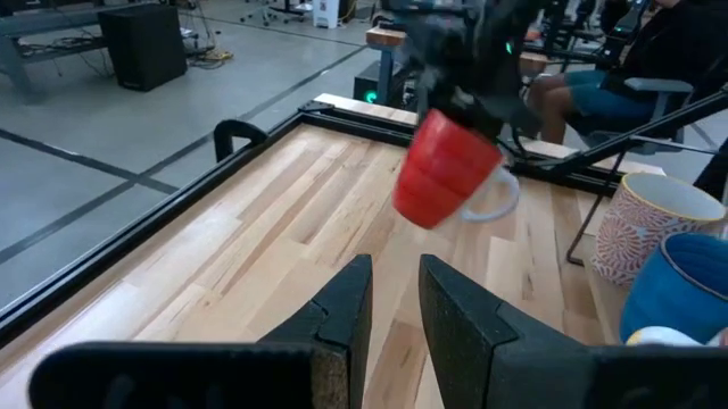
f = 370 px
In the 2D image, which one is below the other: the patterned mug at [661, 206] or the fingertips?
the fingertips
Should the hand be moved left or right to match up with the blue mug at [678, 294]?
right
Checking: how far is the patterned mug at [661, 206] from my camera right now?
14.5 inches
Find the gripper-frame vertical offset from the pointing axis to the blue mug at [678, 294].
4.1 inches down
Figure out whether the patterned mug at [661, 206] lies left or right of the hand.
right
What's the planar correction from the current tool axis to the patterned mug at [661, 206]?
11.3 inches right / 2.7 inches down
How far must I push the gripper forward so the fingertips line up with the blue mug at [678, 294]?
5.8 inches
